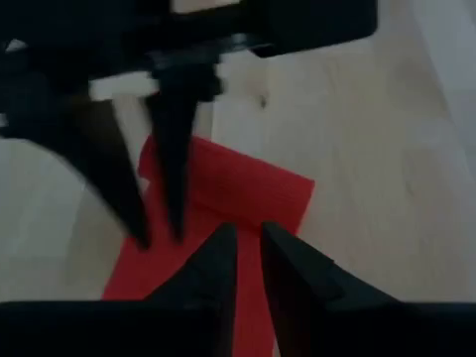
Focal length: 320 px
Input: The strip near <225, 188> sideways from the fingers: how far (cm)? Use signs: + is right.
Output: -0.6
